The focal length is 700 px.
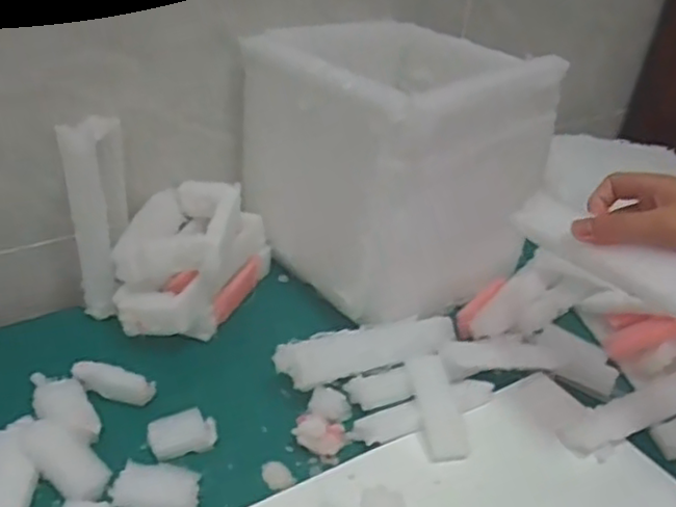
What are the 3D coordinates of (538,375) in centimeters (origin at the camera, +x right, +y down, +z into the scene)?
(17.6, 10.7, 61.5)

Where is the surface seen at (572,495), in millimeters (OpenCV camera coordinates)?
(168, 173, 499)

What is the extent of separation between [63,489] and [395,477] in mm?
223

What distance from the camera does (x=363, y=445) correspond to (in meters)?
0.518

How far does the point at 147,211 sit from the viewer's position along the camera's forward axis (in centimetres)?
65.0

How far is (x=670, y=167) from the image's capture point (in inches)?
37.34

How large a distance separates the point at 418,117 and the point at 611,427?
0.282 metres

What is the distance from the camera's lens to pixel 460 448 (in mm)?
518

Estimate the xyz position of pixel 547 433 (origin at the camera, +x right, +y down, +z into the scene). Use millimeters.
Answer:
(164, 141, 548)

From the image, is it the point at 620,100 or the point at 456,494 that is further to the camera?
the point at 620,100

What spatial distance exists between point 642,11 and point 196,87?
702 mm

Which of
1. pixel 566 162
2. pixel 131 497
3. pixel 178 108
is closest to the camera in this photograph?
pixel 131 497

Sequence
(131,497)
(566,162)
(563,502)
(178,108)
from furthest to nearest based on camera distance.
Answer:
1. (566,162)
2. (178,108)
3. (563,502)
4. (131,497)

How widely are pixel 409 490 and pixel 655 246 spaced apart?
0.231 meters

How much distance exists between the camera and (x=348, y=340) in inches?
22.35

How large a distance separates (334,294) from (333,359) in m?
0.090

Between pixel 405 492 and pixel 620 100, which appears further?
pixel 620 100

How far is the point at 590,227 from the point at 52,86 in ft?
1.434

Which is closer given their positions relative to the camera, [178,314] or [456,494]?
[456,494]

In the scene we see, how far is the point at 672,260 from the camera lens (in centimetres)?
42.5

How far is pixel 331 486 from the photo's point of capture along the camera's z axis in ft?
1.589

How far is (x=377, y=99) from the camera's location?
20.62 inches

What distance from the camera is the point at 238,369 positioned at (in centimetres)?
59.1
